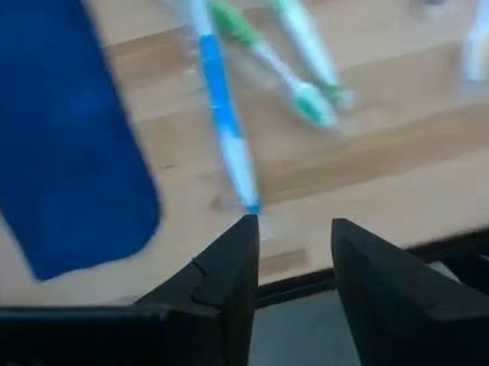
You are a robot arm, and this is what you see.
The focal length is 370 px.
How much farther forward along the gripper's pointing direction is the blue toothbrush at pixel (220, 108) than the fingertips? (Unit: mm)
124 mm.
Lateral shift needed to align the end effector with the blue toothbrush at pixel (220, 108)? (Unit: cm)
3.6 cm to the left.
